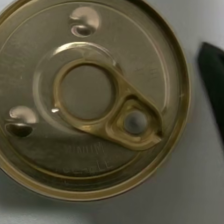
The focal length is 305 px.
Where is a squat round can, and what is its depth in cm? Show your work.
Position in the image: (80, 90)
Endpoints: (1, 168), (157, 12)
Apparent size = √((157 − 1)² + (168 − 12)²) = 221 px
True size ≈ 6.8 cm
Distance = focal length × true size / apparent size = 305 × 6.8 / 221 = 9.4 cm
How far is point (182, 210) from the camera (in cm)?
12.3
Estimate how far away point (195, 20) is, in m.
0.130
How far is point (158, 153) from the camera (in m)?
0.092
